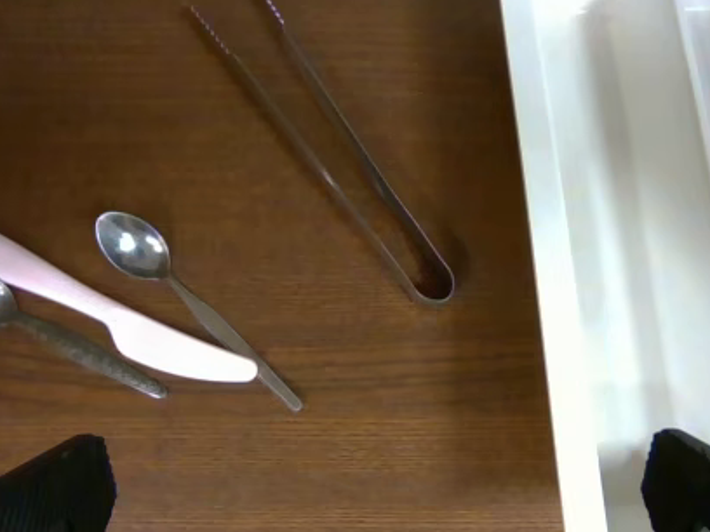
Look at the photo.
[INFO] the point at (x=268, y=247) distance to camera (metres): 0.305
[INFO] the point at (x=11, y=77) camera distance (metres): 0.331
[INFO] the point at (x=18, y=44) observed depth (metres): 0.336
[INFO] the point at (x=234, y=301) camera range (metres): 0.299
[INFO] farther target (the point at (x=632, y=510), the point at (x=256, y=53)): point at (x=256, y=53)
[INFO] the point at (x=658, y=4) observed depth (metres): 0.291
